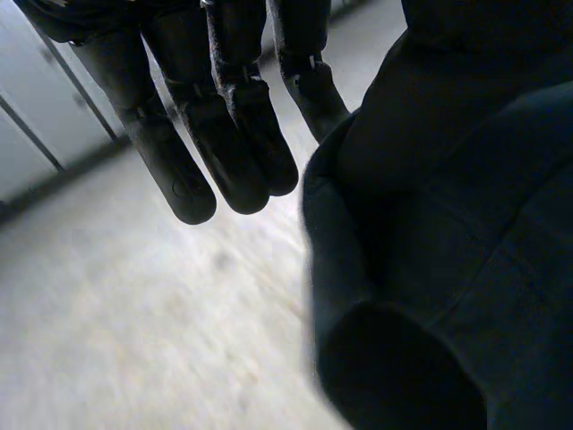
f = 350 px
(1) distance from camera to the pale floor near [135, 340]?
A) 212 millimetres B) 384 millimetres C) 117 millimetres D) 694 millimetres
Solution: D)
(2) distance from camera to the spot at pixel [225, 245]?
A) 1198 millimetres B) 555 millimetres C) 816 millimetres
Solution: C)
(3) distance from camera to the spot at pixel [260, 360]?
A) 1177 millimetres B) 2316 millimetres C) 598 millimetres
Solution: C)
